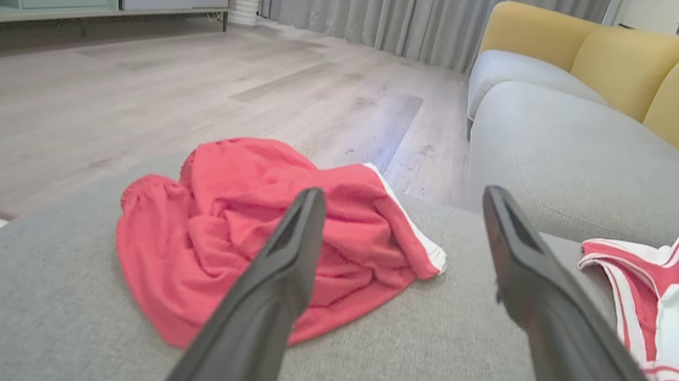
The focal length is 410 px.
(1) Given pixel (324,331) and pixel (178,40), return the one farther from the camera.
Solution: Pixel (178,40)
(2) More than 2 feet between the camera and pixel (276,106)? (yes/no)
Solution: Yes
(3) Measure how far pixel (178,40) and pixel (325,58) are from each other. A rough figure will do.
Solution: 3 feet
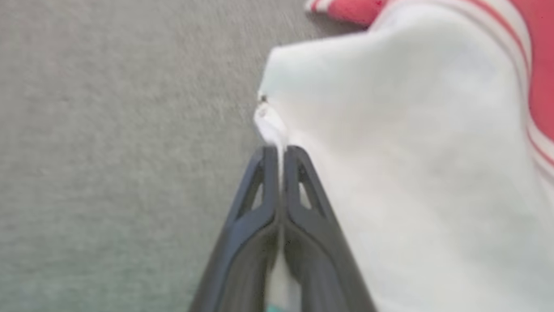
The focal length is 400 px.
(4) Given pixel (304,5) and pixel (545,109), return the one farther from the camera.
Solution: Pixel (304,5)
(5) More than 0.32 feet between the camera and pixel (138,40)? (yes/no)
Solution: Yes
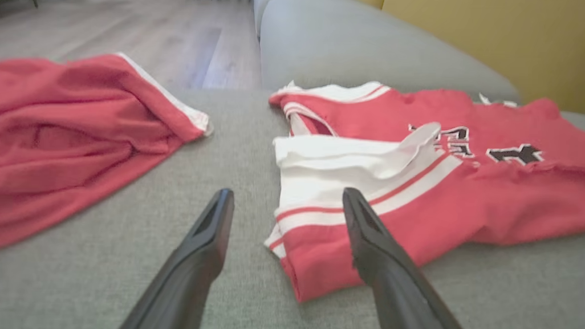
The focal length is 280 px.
(6) Given pixel (353,48) and pixel (56,313), return the one farther from the camera.
Solution: Pixel (353,48)
(7) More than 1 foot between the camera and pixel (107,214)? (yes/no)
Solution: No
